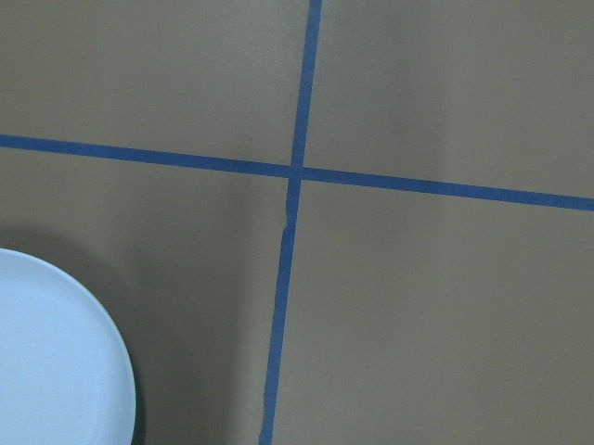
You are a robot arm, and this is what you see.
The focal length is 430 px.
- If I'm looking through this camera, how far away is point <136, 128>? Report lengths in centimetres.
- 33.9 centimetres
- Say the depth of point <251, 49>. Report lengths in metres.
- 0.343 metres
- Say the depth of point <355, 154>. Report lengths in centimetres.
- 34.2 centimetres
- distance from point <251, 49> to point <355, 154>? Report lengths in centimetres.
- 11.8 centimetres
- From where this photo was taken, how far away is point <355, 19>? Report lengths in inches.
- 13.6 inches
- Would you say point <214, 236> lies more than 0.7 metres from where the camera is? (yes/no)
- no
